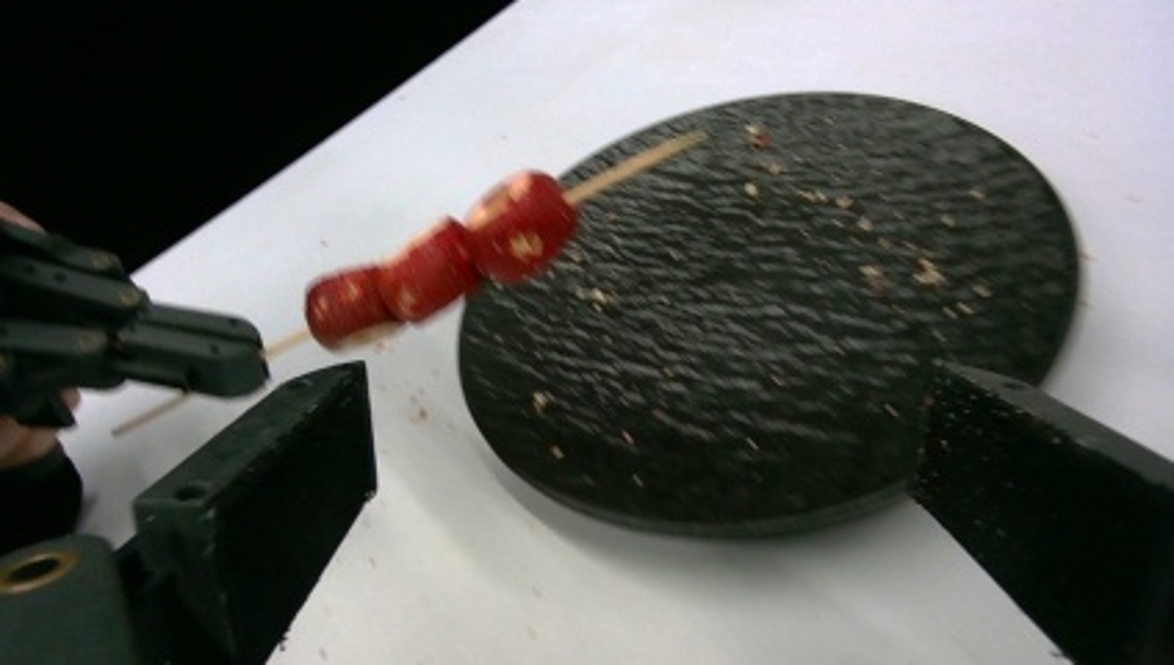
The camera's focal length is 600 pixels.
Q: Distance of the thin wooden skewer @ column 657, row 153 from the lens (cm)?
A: 27.3 centimeters.
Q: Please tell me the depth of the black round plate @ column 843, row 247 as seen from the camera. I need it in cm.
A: 21.6 centimeters.
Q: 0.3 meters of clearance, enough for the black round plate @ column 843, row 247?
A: Yes.
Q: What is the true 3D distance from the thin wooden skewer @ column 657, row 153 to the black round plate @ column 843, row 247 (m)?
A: 0.097 meters.
